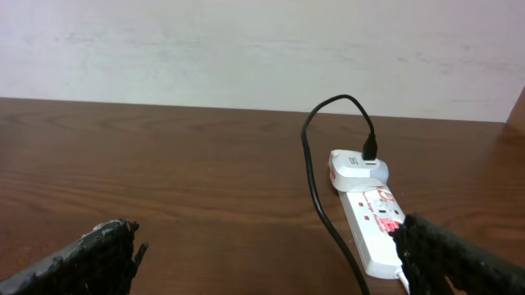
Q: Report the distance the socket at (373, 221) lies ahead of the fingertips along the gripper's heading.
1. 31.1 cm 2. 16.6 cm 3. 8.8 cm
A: 2
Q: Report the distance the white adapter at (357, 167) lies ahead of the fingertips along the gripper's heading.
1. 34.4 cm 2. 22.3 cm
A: 2
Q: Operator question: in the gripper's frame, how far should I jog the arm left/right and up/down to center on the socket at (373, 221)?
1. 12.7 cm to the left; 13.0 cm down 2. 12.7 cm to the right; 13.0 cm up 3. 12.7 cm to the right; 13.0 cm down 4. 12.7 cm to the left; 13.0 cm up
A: 3
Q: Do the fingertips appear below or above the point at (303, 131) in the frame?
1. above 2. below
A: 2
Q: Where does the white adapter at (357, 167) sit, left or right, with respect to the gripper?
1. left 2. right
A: 2
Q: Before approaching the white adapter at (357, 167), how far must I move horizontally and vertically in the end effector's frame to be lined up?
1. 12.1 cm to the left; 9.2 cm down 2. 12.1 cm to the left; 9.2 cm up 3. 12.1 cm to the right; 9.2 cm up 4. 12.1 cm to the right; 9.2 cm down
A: 4
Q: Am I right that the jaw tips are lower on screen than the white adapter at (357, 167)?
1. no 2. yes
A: 2
